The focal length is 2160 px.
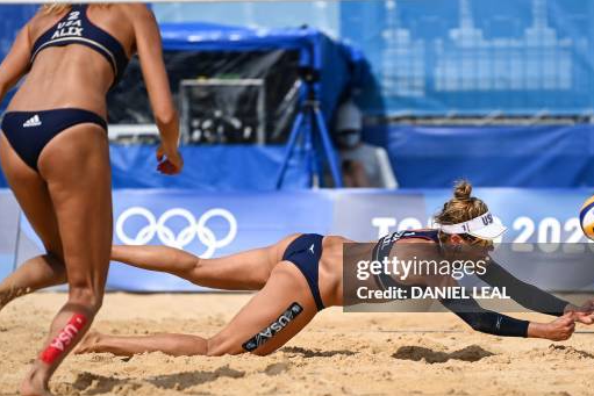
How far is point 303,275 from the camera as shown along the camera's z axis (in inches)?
396

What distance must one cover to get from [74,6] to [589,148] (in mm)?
13009

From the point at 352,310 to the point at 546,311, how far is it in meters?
3.15

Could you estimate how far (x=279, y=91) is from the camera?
21.3 meters

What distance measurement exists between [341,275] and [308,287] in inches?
8.2

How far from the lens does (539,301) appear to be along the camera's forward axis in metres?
10.5

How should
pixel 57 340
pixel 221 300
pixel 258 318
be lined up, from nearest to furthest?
pixel 57 340
pixel 258 318
pixel 221 300

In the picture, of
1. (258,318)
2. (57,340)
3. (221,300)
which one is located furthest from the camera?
(221,300)

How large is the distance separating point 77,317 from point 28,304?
7.15m

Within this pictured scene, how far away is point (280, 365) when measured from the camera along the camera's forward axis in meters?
9.34

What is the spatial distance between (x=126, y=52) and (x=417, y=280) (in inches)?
101

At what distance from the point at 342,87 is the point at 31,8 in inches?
124

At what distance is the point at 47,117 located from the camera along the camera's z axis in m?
7.72

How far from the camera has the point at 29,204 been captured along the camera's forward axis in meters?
8.01

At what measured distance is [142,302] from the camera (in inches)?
603

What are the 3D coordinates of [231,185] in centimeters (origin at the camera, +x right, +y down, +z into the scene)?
(-63, -12, 2103)

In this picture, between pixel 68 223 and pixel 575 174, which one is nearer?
pixel 68 223

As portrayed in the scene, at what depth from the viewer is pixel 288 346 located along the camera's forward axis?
36.6 feet

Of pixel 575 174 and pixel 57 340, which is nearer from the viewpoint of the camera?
pixel 57 340

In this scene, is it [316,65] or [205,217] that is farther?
[316,65]

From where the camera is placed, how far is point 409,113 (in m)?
21.5

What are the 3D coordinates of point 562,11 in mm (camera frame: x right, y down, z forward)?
(2560, -1808, 20866)

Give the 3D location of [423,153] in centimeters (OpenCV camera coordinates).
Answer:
(127, -44, 2164)
